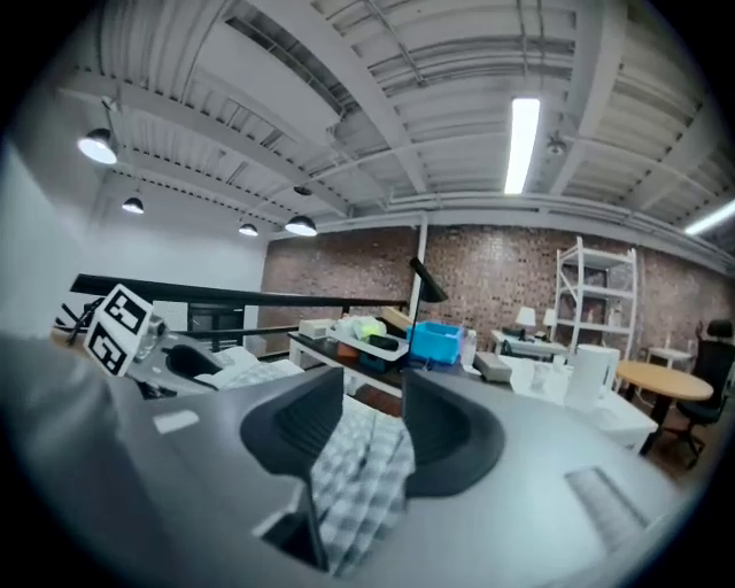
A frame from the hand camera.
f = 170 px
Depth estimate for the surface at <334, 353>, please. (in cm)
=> That's 83.8 cm.
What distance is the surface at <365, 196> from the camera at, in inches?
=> Estimated at 130.9 in.
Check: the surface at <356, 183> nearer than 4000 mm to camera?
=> Yes.
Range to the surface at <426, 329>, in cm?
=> 127.6 cm from the camera.
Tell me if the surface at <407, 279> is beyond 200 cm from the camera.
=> Yes.
